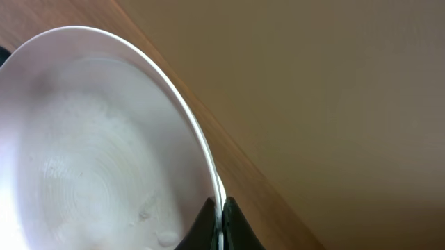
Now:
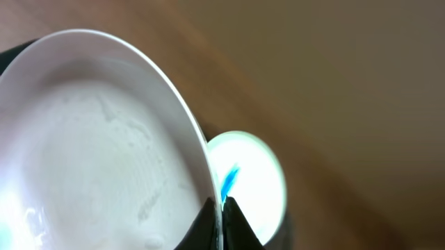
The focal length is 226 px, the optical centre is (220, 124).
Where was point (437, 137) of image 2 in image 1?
[349, 166]
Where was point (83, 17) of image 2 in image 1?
[26, 18]
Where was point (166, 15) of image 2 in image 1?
[122, 29]
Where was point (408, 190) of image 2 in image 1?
[329, 210]
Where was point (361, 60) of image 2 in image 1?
[297, 97]
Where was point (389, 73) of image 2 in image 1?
[317, 111]
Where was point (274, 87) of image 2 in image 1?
[222, 111]
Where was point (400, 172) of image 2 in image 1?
[323, 194]
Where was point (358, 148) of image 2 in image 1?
[291, 172]
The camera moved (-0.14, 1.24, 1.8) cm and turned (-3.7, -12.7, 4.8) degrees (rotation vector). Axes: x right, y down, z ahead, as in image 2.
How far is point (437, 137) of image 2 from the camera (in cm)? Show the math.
In image 1: (349, 166)
Lens distortion: small
Corrected for the turn = (349, 166) rotated by (3.7, 12.7, -4.8) degrees = (428, 142)
Disparity in x = 428 - 437 = -9 px, too small to triangulate
Depth by eye ≈ 45.9 cm
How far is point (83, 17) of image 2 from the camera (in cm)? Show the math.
In image 1: (26, 18)
Lens distortion: small
Corrected for the turn = (26, 18) rotated by (3.7, 12.7, -4.8) degrees = (89, 30)
Disparity in y = 30 - 17 = 13 px
Pixels from centre = 30 - 124 = -94 px
Depth = (focal length · move down - pixels from centre · move ahead) / disparity = (226 · 1.24 - (-94) · 1.8) / 13 = (280.24 - (-169.2)) / 13 = 449.44 / 13 = 34.6 cm
